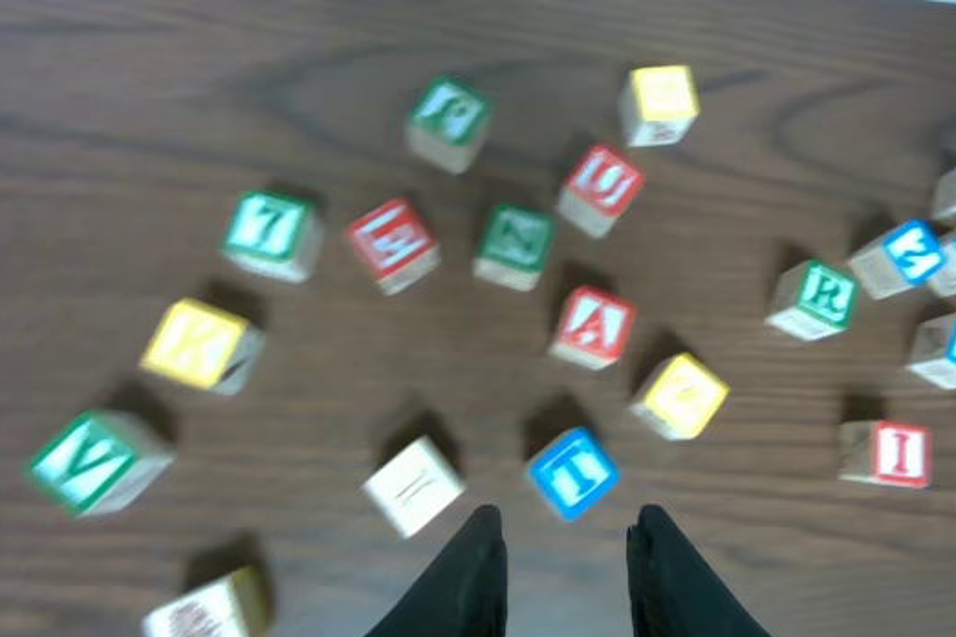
Relative to the red-faced cube at (389, 237), the gripper is on the right.
Side of the gripper the yellow block at (202, 330) is on (as seen in the image): left
